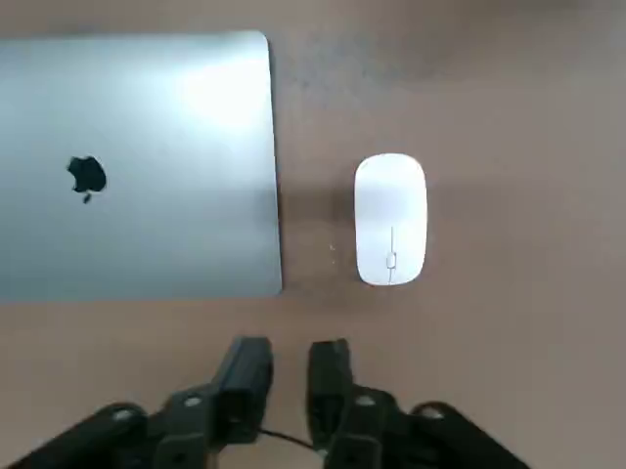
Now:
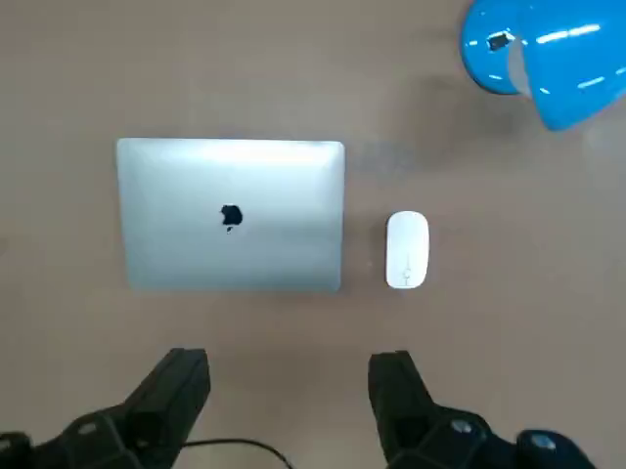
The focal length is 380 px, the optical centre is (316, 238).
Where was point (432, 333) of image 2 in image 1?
[438, 352]
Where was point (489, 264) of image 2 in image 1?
[530, 239]
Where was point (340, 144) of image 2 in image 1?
[262, 36]
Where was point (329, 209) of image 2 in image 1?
[252, 157]
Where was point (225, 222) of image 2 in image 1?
[77, 188]
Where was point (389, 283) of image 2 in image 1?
[364, 279]
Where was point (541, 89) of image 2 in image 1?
out of view
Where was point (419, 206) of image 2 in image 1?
[408, 145]
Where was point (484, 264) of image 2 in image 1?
[522, 239]
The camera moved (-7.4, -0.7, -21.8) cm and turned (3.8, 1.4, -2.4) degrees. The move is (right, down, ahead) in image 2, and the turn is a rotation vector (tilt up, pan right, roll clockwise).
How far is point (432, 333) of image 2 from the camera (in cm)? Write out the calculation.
Match in image 1: (438, 352)
Lens distortion: small
Corrected for the turn = (438, 352) rotated by (-3.8, -1.4, 2.4) degrees = (425, 384)
Disparity in y = 384 - 333 = 51 px
Pixels from centre = 384 - 238 = 146 px
Depth = (focal length · move down - pixels from centre · move ahead) / disparity = (380 · (-0.7) - 146 · (-21.8)) / 51 = (-266 - (-3182.8)) / 51 = 2916.8 / 51 = 57.2 cm
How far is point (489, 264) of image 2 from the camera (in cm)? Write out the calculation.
Match in image 1: (530, 239)
Lens distortion: small
Corrected for the turn = (530, 239) rotated by (-3.8, -1.4, 2.4) degrees = (518, 273)
Disparity in x = 518 - 489 = 29 px
Pixels from centre = 518 - 316 = 202 px
Depth = (focal length · move right - pixels from centre · move ahead) / disparity = (380 · (-7.4) - 202 · (-21.8)) / 29 = (-2812 - (-4403.6)) / 29 = 1591.6 / 29 = 54.9 cm
